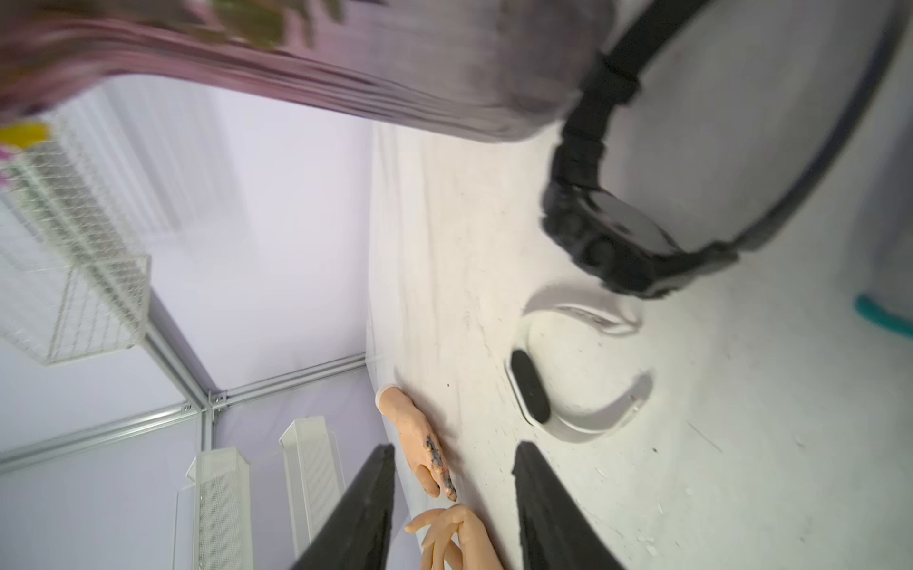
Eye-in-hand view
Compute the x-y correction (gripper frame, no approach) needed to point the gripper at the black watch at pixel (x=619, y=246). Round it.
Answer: 2 in to the right and 2 in up
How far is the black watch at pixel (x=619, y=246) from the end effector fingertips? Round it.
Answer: ~3 in
